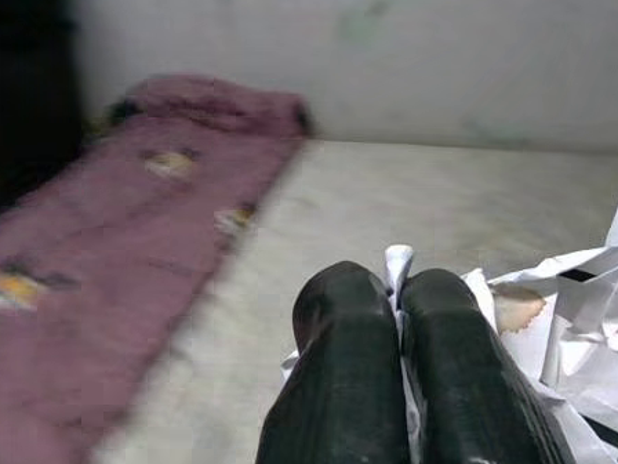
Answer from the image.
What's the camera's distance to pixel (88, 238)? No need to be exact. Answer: 0.92 m or so.
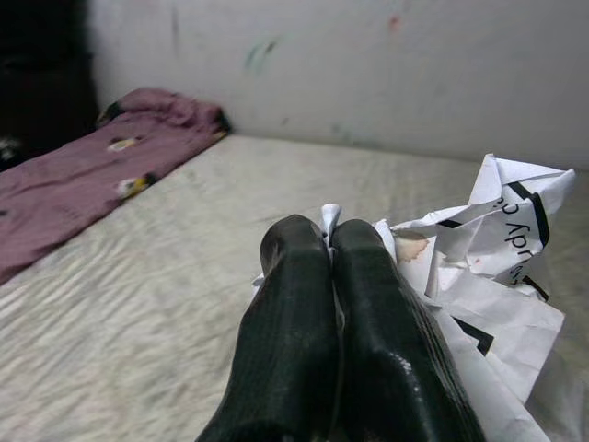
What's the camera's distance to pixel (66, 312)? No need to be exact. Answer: 0.62 m or so.
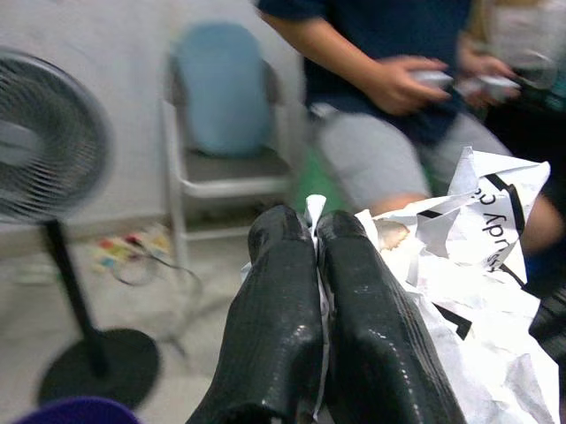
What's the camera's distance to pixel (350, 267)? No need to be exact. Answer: 0.07 m or so.
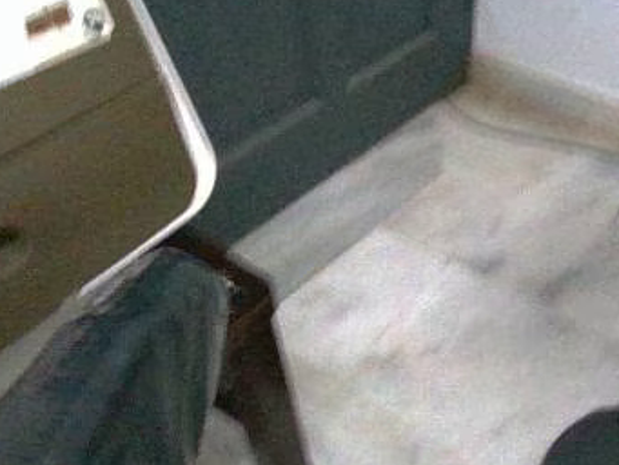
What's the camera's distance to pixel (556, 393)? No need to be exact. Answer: 0.93 m or so.
